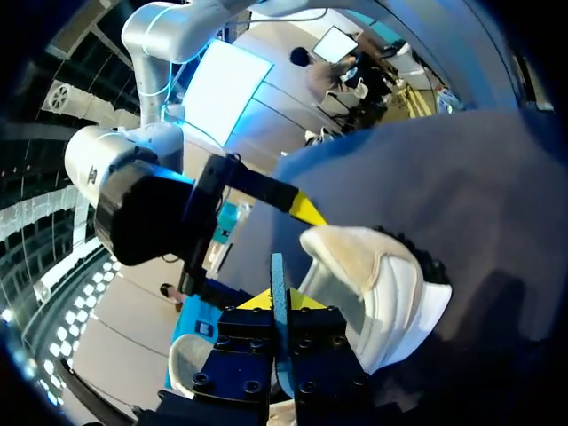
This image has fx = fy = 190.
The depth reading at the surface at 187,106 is 1.5 m.
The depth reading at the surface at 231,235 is 1.7 m.
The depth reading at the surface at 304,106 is 1.7 m.
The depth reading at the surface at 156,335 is 1.5 m.
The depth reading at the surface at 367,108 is 1.7 m.
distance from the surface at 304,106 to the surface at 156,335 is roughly 3.1 m
